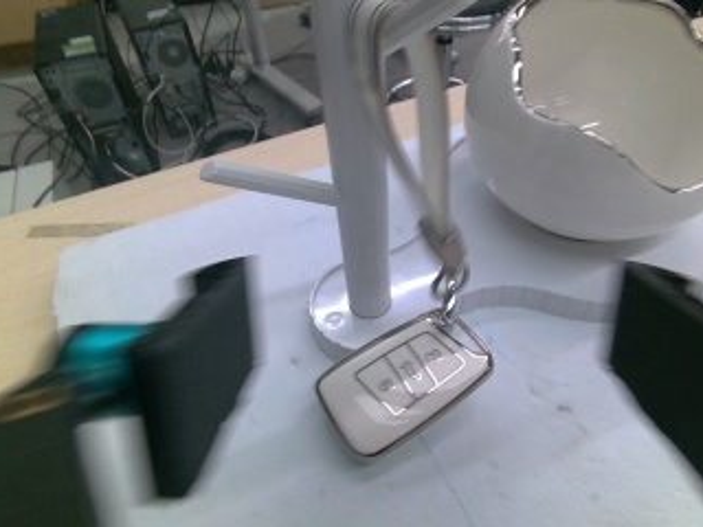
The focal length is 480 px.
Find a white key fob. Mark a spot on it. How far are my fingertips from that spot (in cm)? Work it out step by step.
Where the fingertips would meet: pixel (425, 295), depth: about 11.4 cm
White key fob: pixel (396, 385), depth: about 18.9 cm
Forward = object depth - fingertip depth = 18.9 - 11.4 = 7.5 cm
Right of the fingertips: about -0.5 cm
Down from the fingertips: about 4.1 cm
Straight-line distance = sqrt(forward^2 + right^2 + down^2) = sqrt(7.5^2 + (-0.5)^2 + 4.1^2) = 8.6 cm
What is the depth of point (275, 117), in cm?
159.9
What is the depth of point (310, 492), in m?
0.18
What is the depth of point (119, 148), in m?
1.33
